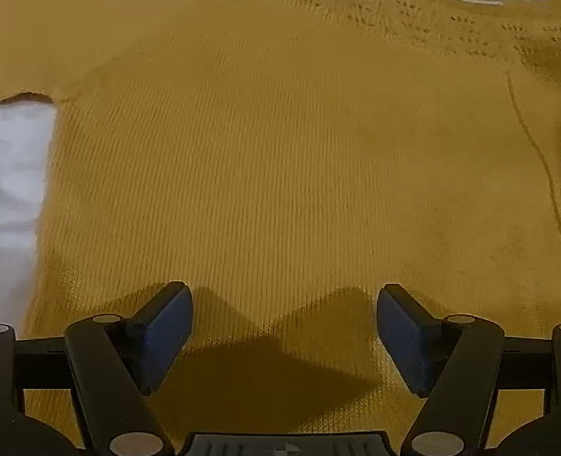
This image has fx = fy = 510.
distance camera the spot at pixel (342,179)
Measure in centimeters. Return JSON.
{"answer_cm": 18.5}
What distance separates the spot at pixel (365,404) from the camera? Measure in centimeters. Return JSON.
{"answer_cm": 14.3}
What's the camera's distance to the sweater at (291,146)? Measure in centimeters. Return JSON.
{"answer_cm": 19.0}
camera to the spot at pixel (399,66) distance pls
Measure in centimeters. Return JSON.
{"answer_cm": 22.1}
Camera distance of the spot at pixel (134,228)? Measure in centimeters. Return JSON.
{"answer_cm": 16.5}
The spot at pixel (395,138): how much farther than the spot at pixel (113,255)? Measure in centimeters. Return JSON.
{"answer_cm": 3.9}
depth of the spot at pixel (381,232)
Measure in centimeters. Return JSON.
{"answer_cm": 17.5}
